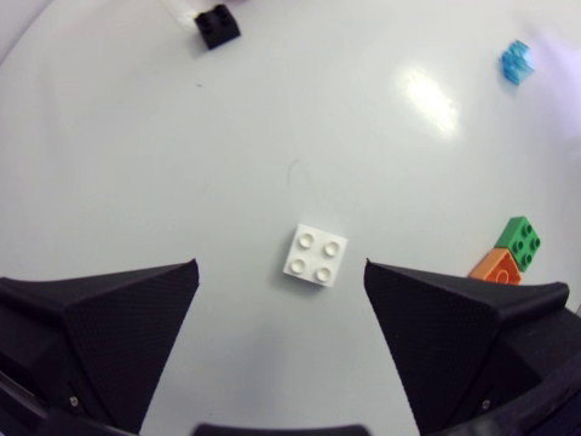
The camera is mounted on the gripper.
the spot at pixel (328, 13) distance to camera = 19.2 centimeters
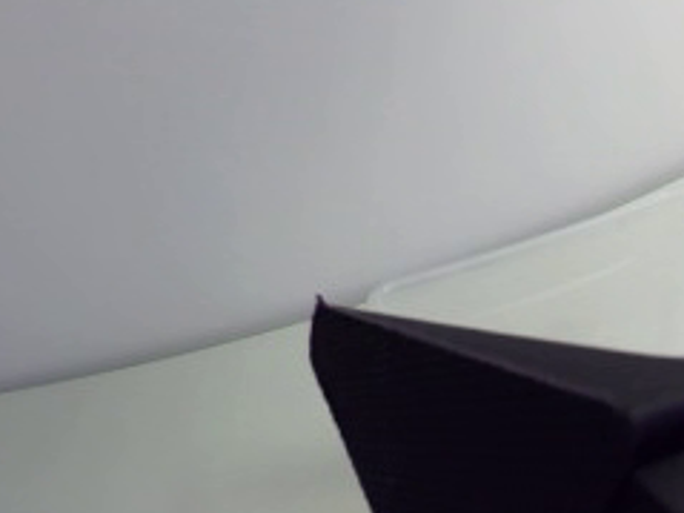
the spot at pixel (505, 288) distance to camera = 72.8 centimeters
